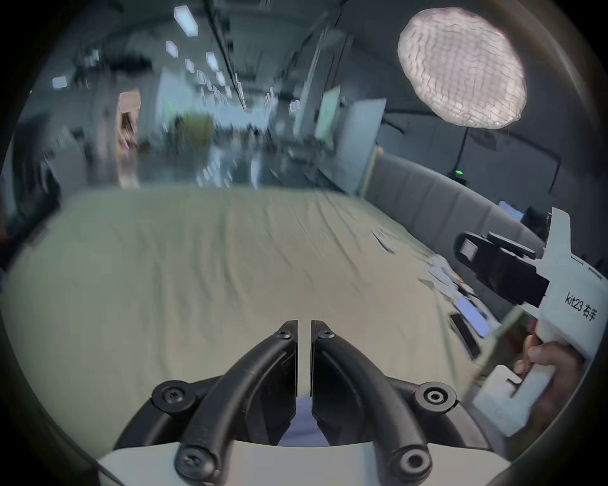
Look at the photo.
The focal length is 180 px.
Measured from the camera, the surface at x=421, y=302 is 43.5 cm away.
Between the surface at x=242, y=362 and the surface at x=169, y=267, the one lying at greater depth is the surface at x=169, y=267.
The real-world distance between the surface at x=421, y=302 and the surface at x=313, y=239 is approximately 39.6 cm.
Measured from the camera, the surface at x=313, y=239 is 59.9 cm away.
